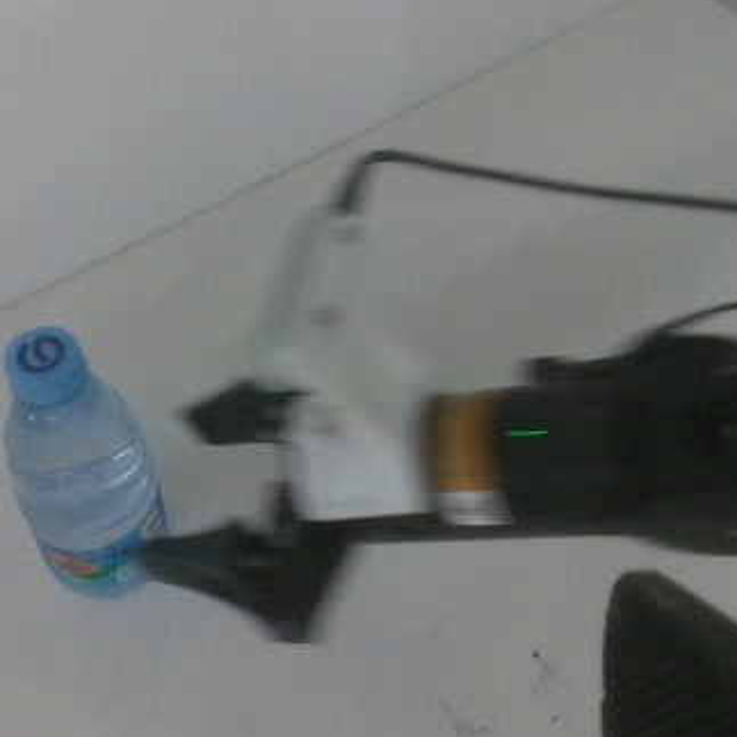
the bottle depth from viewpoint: 0.43 m
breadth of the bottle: 0.06 m
